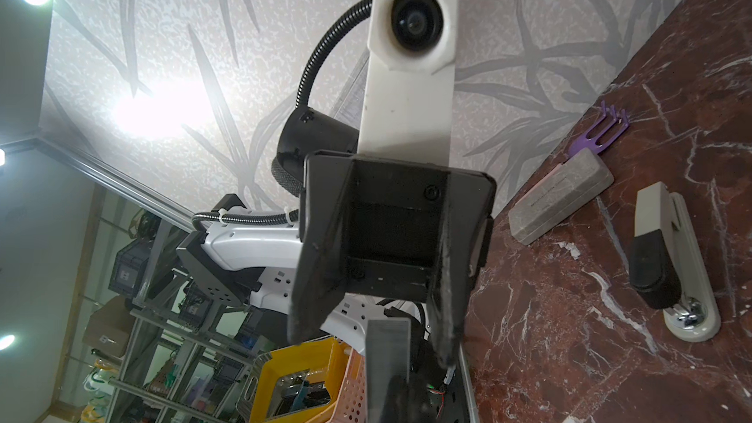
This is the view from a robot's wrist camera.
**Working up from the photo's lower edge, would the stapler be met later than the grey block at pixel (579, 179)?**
No

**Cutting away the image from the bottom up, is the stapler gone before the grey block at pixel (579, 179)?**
Yes

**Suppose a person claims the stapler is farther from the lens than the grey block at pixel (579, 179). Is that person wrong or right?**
Wrong

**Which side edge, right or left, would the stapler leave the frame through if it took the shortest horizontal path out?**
Right

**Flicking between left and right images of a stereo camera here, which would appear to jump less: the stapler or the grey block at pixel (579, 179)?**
The grey block

